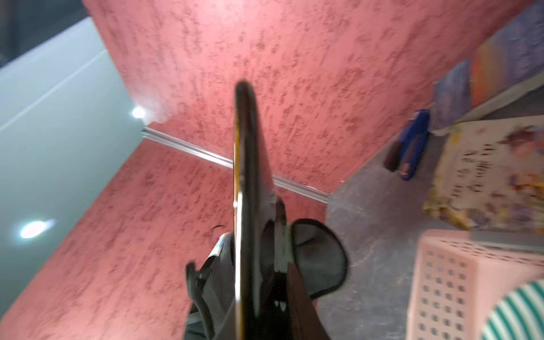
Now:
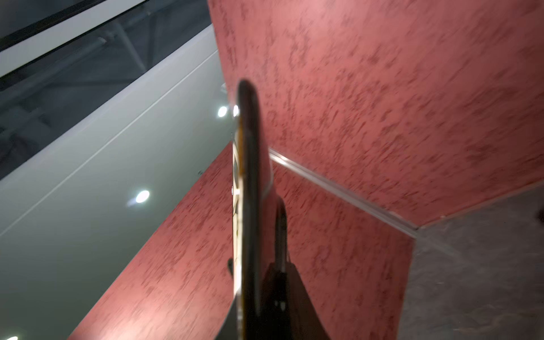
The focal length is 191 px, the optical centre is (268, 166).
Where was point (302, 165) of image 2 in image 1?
[224, 156]
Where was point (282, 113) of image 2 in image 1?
[192, 104]
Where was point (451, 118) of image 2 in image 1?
[329, 96]
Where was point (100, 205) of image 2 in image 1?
out of view
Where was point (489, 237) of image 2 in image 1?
[366, 188]
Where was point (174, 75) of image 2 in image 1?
[58, 68]
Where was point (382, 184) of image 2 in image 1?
[295, 162]
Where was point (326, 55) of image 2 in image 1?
[219, 40]
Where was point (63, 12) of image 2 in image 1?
out of view
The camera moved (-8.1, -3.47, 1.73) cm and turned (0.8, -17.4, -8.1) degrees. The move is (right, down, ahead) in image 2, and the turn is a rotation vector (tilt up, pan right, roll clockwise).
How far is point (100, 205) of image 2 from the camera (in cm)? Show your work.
Same point in image 1: out of view, so can't triangulate
Depth by eye ≈ 169.2 cm
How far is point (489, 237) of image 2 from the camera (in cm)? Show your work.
Same point in image 1: (366, 188)
Lens distortion: small
Without the rotation = (366, 188) rotated by (-0.8, 17.4, 8.1) degrees = (450, 218)
Parallax in x = 450 - 489 = -39 px
Pixels from centre = 450 - 268 = 182 px
Depth = (focal length * move right - pixels from centre * move ahead) / parallax = (191 * (-8.1) - 182 * 1.73) / (-39) = (-1547.1 - 314.86) / (-39) = -1861.96 / (-39) = 47.7 cm
